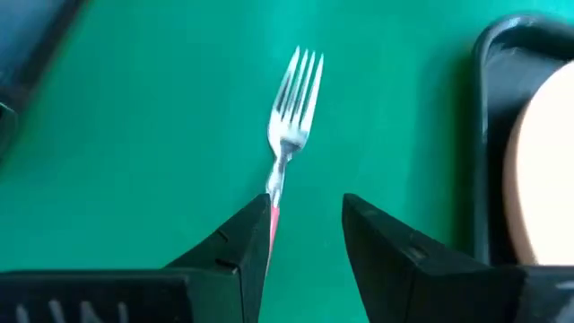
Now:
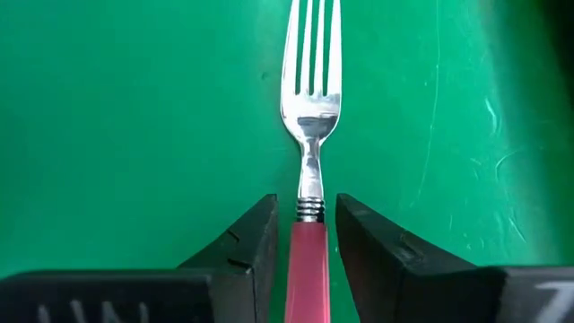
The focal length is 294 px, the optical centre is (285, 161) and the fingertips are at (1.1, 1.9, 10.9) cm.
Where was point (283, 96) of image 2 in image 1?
[272, 120]
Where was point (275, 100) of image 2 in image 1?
[264, 122]
